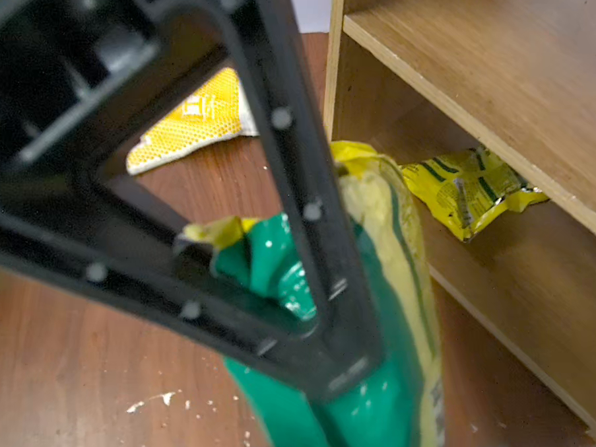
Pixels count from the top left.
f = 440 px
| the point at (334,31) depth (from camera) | 29.5 cm. |
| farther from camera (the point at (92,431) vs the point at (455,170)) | The point at (455,170). |
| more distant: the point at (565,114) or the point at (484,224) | The point at (484,224). |
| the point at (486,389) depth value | 35.3 cm. |
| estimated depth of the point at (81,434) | 33.0 cm. |
